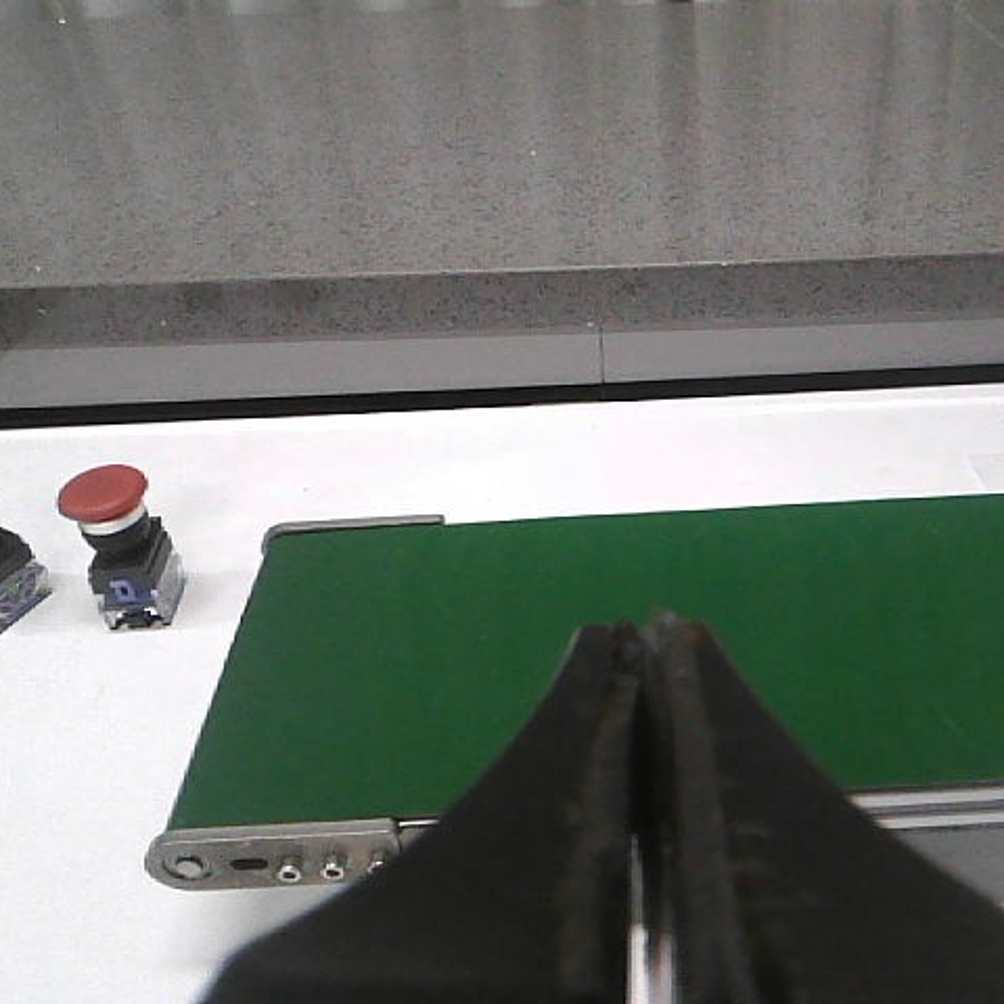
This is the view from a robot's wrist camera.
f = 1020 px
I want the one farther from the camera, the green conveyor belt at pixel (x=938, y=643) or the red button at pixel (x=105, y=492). red button
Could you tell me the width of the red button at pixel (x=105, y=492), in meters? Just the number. 0.037
